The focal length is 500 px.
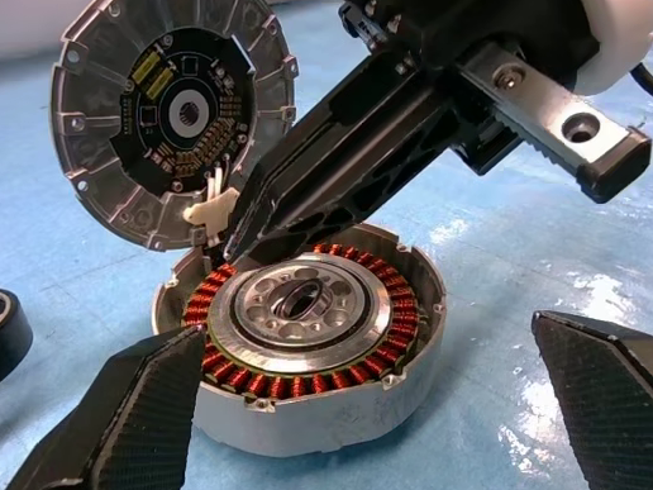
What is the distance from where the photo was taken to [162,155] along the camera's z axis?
150 mm

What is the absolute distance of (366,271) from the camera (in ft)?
0.533

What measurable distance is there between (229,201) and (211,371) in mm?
61

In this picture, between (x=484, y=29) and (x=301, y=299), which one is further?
(x=301, y=299)

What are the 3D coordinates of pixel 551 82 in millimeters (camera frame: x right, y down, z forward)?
(45, -32, 101)

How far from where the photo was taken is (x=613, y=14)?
11.1cm

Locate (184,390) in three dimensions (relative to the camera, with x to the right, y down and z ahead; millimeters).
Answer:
(-26, 26, 88)

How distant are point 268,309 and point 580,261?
15.4cm

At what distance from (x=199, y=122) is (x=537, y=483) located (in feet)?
0.475

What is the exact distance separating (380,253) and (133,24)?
0.334ft

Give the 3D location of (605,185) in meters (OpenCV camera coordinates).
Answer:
(0.053, -0.011, 0.095)

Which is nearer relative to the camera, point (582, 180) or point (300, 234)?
point (582, 180)

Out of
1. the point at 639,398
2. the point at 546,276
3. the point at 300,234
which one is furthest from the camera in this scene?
the point at 546,276

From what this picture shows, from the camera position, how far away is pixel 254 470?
139 mm

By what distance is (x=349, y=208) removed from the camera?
123 millimetres

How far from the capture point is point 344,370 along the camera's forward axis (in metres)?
0.130

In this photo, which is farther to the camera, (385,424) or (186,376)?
(385,424)

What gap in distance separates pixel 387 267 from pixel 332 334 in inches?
1.49

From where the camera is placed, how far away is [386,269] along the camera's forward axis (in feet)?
0.544

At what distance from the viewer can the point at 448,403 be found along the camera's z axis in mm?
159

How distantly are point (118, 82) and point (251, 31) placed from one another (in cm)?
4.5

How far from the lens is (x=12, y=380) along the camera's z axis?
168 mm

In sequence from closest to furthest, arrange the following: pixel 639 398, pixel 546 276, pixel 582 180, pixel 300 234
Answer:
pixel 639 398 < pixel 582 180 < pixel 300 234 < pixel 546 276
